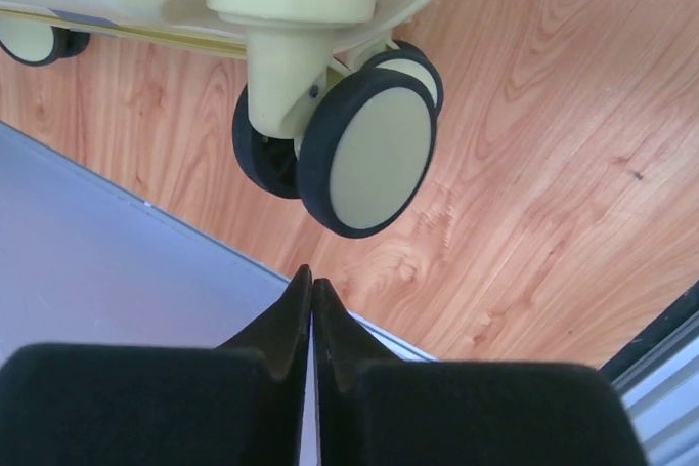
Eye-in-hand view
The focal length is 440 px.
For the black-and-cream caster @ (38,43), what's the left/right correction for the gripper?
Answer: 0.216 meters to the left
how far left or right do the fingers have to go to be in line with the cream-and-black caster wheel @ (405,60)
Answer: 0.049 meters to the right
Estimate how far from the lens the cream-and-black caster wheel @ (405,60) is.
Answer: Approximately 0.251 meters
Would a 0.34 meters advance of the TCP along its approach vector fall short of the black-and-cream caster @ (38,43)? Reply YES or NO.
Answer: NO
